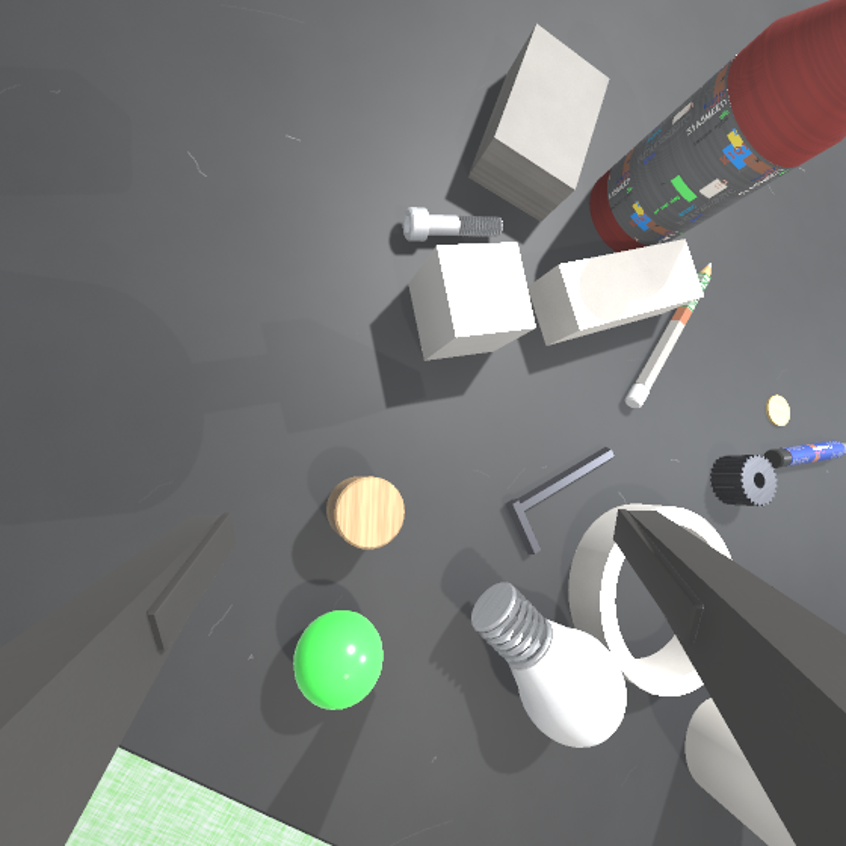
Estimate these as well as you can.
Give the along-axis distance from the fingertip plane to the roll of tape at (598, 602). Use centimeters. 6.4 cm
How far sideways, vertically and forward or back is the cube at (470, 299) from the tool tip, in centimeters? right: 2.0 cm / up: 5.3 cm / forward: 9.1 cm
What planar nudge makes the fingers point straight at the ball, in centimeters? left: 3.2 cm / down: 6.8 cm
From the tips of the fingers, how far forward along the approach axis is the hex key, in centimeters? 9.8 cm
